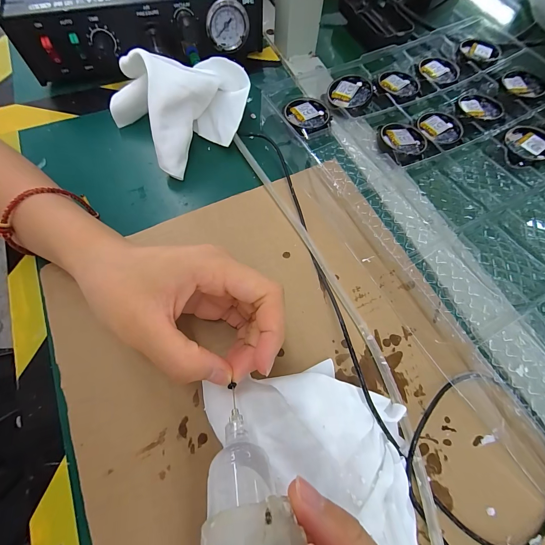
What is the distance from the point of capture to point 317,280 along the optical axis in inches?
8.41

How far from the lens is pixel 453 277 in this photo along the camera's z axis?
214 mm

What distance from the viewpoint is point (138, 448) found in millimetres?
166

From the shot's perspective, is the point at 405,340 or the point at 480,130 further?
the point at 480,130

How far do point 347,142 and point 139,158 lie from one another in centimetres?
20.3

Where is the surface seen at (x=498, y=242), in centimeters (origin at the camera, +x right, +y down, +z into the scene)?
(19.0, -2.5, 23.3)

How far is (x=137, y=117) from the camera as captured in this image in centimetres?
27.0

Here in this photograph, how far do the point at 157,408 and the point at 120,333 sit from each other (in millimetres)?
68

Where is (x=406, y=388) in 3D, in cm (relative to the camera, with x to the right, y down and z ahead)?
(8.9, 7.8, 18.6)

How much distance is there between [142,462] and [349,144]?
0.302 meters

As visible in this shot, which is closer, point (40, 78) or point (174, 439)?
point (174, 439)

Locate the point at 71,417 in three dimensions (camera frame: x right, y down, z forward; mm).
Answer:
(-125, 90, 172)

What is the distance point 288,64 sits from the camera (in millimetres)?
322

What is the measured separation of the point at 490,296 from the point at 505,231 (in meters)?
0.071

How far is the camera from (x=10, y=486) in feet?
0.695

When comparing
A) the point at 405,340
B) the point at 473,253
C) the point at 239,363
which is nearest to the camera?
the point at 239,363

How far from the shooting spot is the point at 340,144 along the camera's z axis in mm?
270

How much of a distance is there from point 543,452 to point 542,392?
3.5cm

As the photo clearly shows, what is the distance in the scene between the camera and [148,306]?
13.9 centimetres

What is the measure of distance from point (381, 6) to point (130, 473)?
0.558 m

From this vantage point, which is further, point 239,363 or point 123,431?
point 123,431

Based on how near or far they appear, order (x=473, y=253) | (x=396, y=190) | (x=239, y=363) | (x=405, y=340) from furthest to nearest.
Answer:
(x=396, y=190) > (x=473, y=253) > (x=405, y=340) > (x=239, y=363)

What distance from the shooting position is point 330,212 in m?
0.238
